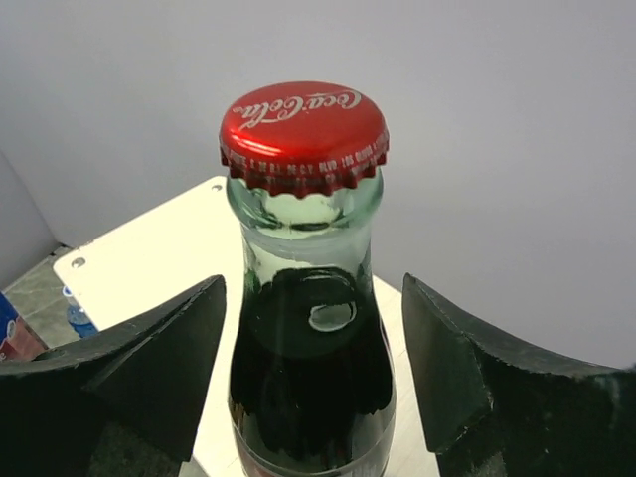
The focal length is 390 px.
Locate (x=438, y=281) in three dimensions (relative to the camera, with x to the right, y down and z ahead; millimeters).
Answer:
(130, 52, 448)

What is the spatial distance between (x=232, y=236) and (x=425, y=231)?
7.91 inches

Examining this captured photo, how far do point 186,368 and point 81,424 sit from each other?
0.04m

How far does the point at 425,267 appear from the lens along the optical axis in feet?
1.46

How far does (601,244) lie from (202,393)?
352 millimetres

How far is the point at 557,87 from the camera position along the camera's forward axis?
0.920 ft

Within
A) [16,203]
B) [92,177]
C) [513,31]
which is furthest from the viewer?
[16,203]

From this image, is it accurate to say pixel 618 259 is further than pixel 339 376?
Yes

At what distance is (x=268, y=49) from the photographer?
37.2 cm

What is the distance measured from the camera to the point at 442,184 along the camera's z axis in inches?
14.60

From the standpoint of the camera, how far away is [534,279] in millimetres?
388

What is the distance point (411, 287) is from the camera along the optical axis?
13.0 centimetres

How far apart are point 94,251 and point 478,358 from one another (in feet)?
1.30

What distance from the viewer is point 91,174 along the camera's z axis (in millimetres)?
654

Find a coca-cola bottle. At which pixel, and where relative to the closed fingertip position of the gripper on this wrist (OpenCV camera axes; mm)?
[309,398], offset (1, 24, -48)

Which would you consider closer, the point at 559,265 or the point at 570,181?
the point at 570,181

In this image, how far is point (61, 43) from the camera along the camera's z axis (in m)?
0.49

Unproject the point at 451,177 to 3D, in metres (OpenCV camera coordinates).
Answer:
(0.117, -0.055, 0.362)
